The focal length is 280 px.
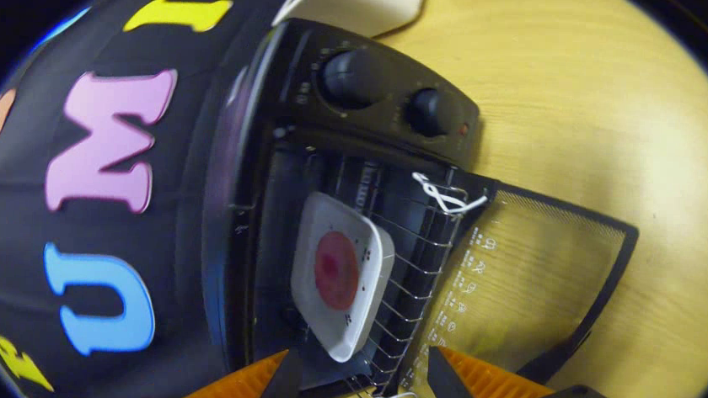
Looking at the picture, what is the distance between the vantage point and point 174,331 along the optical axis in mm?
524

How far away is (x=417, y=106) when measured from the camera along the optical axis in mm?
155

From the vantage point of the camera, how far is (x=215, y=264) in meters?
0.123

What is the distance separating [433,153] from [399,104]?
0.047 meters

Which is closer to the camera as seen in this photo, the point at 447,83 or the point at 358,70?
the point at 358,70

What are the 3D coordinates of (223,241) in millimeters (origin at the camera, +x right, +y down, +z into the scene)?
(-60, 20, 115)

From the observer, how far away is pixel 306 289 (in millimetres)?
274

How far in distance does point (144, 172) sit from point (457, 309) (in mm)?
651

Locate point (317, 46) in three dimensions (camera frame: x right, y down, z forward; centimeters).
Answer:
(-1.9, -8.9, 11.8)

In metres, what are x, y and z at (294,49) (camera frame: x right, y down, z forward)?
(-0.028, -0.084, 0.112)

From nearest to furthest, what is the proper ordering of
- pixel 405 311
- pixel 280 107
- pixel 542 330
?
pixel 280 107
pixel 542 330
pixel 405 311

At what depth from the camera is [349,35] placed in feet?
0.410

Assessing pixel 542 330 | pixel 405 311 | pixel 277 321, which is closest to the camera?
pixel 542 330

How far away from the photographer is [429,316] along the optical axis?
235 mm

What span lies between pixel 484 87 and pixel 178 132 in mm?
595

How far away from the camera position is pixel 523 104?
188mm

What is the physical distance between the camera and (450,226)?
0.615ft

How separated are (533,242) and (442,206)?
0.083 meters

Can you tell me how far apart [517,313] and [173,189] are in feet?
2.157

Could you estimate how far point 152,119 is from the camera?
0.477m

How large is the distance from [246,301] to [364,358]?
18.9 cm

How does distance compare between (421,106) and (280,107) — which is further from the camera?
(421,106)
